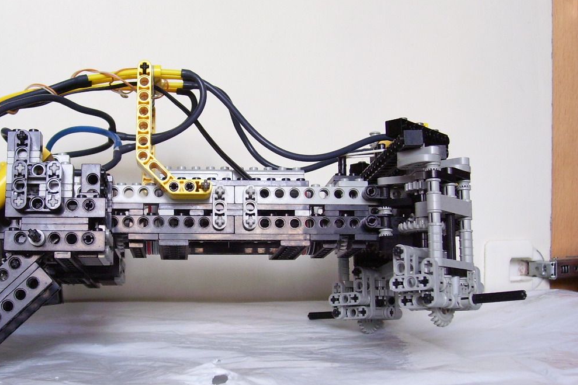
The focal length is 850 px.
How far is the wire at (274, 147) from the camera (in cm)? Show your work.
Endpoints: (203, 83), (386, 137)
True span ~ 10.8 cm
Span in pixels = sqrt((386 - 203)**2 + (137 - 83)**2) = 191 px
Depth = focal length * true span / span in pixels = 850 * 10.8 / 191 = 48.1 cm
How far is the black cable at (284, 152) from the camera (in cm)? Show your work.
Endpoints: (204, 85), (386, 138)
True span ~ 10.8 cm
Span in pixels = sqrt((386 - 204)**2 + (138 - 85)**2) = 190 px
Depth = focal length * true span / span in pixels = 850 * 10.8 / 190 = 48.3 cm
